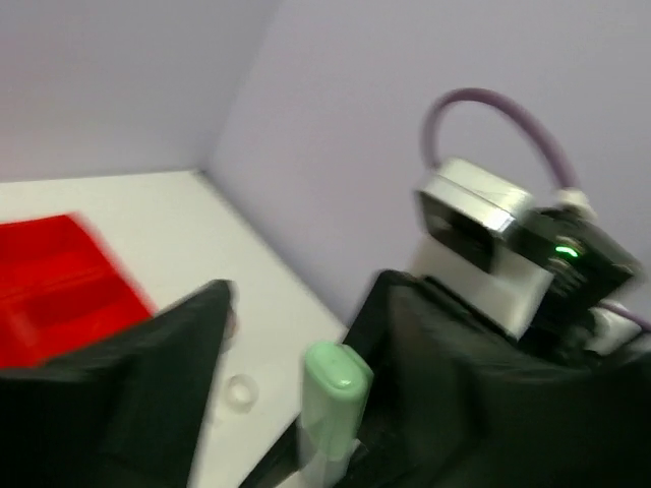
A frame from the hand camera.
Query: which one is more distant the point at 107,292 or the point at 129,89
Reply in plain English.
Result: The point at 129,89, I'd say.
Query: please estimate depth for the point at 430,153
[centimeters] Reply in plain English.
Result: The point at 430,153 sits about 72.1 centimeters away.
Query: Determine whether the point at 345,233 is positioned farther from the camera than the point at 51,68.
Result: yes
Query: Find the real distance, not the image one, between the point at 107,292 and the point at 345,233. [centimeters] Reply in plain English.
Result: My estimate is 47.3 centimeters.
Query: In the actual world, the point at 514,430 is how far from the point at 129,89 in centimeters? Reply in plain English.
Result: 83.0 centimeters or so.
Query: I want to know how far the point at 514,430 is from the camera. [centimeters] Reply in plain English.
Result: Somewhere near 5.5 centimeters.
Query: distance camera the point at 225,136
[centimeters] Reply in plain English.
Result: 99.3 centimeters, roughly.
